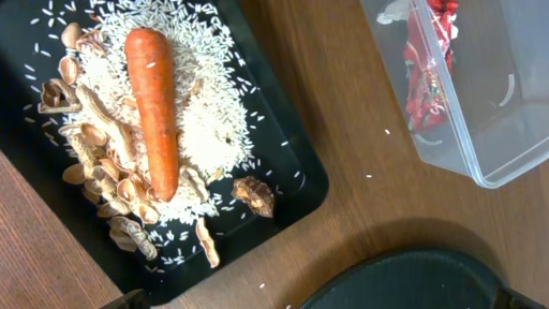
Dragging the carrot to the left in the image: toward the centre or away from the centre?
away from the centre
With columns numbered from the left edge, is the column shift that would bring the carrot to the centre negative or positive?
positive
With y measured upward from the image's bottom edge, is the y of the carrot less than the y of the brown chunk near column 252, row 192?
no
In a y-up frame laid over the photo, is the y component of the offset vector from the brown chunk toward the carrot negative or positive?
positive
